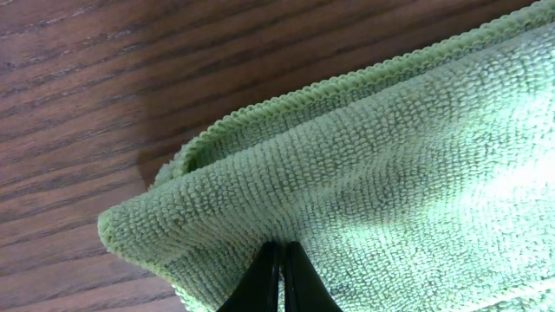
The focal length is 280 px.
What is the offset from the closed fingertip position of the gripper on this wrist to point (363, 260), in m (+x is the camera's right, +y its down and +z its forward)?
(0.027, -0.001, -0.007)

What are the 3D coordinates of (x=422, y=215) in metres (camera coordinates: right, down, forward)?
(0.042, 0.017, 0.083)

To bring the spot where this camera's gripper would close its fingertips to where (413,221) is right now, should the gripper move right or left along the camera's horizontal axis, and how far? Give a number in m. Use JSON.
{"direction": "right", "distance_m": 0.041}

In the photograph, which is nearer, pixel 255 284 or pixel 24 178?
pixel 255 284

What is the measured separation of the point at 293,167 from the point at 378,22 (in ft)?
0.156

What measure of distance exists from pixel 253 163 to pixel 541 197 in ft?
0.281

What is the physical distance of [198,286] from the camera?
0.087 m

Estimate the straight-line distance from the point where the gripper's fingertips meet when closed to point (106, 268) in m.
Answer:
0.060

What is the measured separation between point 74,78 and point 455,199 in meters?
0.115

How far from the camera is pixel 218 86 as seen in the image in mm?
82

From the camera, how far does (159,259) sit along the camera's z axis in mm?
79

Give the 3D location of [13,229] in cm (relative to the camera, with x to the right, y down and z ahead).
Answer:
(-8.8, 2.4, 9.2)

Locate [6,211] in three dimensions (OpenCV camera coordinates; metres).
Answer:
(-0.088, 0.018, 0.090)

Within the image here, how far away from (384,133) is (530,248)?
6.6cm

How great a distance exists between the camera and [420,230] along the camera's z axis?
85 mm

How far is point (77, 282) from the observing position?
0.323 feet

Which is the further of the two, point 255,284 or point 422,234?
point 422,234

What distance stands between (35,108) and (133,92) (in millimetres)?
30

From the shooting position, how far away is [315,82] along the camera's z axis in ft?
0.269

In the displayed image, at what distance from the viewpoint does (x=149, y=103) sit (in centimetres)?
8.2

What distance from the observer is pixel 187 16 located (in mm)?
76

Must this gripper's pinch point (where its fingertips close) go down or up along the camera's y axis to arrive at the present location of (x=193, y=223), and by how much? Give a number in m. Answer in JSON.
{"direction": "up", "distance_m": 0.017}

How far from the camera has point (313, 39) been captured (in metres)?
0.079
